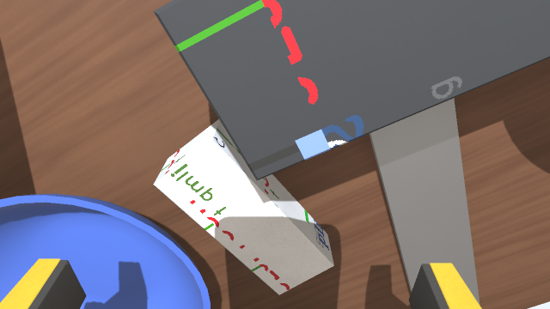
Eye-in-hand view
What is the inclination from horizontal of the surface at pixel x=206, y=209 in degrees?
0

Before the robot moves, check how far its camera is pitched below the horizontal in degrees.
62

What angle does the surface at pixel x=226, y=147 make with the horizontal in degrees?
89

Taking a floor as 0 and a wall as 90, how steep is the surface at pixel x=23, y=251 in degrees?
24

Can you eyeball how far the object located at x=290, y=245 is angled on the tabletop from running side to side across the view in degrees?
52

